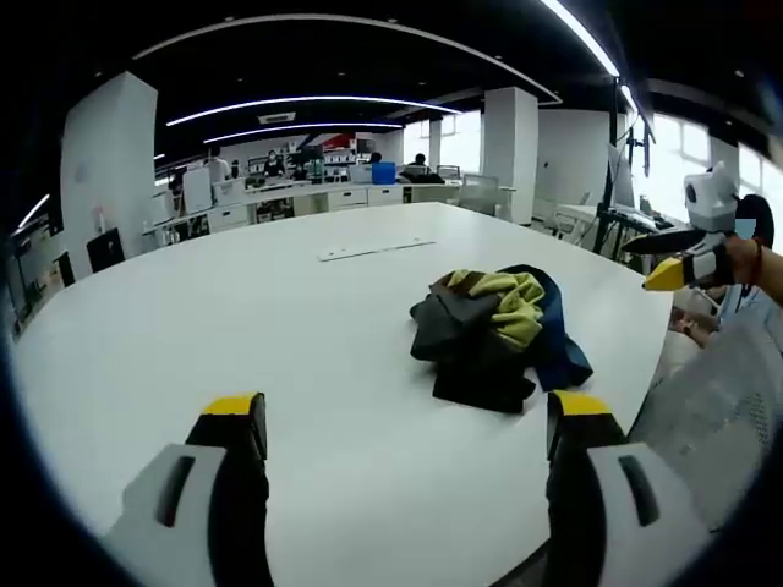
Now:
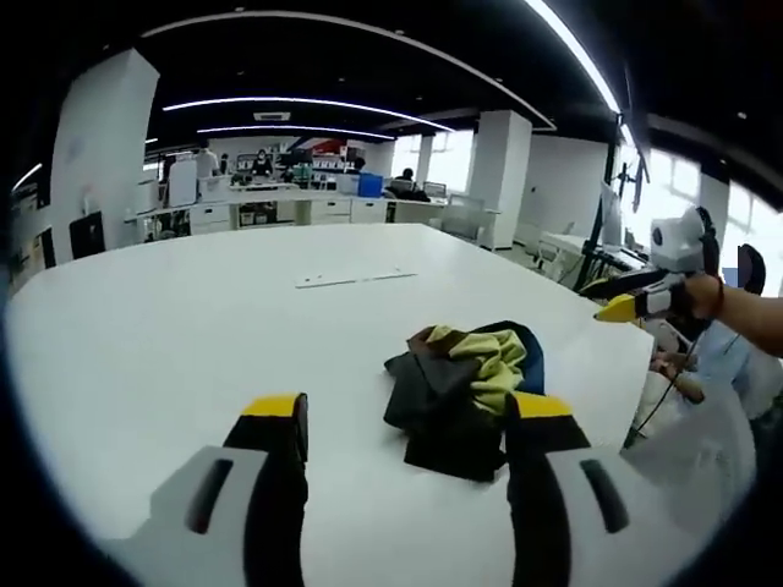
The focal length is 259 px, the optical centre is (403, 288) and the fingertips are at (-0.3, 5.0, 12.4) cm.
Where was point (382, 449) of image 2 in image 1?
[410, 386]
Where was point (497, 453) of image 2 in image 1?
[523, 381]
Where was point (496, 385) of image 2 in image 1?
[517, 314]
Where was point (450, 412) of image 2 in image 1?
[475, 344]
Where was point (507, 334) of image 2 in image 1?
[524, 276]
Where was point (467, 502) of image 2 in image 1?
[497, 433]
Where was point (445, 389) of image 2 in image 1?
[468, 317]
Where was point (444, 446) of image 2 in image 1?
[471, 380]
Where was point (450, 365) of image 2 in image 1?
[471, 302]
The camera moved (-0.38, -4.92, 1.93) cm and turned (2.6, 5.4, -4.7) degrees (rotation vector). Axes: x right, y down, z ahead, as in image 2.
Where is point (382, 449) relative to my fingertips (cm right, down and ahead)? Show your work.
In image 1: (410, 386)
Lens distortion: too large to triangulate
Depth ≈ 21.0 cm
Right of the camera ≈ -2.0 cm
Down from the camera ≈ 15.3 cm
Offset = (right, down, depth) − fingertips = (-2.0, 15.3, 21.0) − (-0.3, 5.0, 12.4) = (-1.7, 10.3, 8.6) cm
If I closed now, would that point be between the fingertips? no
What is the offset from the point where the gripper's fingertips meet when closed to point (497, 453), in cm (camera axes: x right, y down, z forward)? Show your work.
In image 1: (523, 381)
Lens distortion: too large to triangulate
Depth ≈ 20.0 cm
Right of the camera ≈ 9.0 cm
Down from the camera ≈ 15.9 cm
Offset = (right, down, depth) − fingertips = (9.0, 15.9, 20.0) − (-0.3, 5.0, 12.4) = (9.3, 10.9, 7.6) cm
If I closed now, would that point be between the fingertips? no
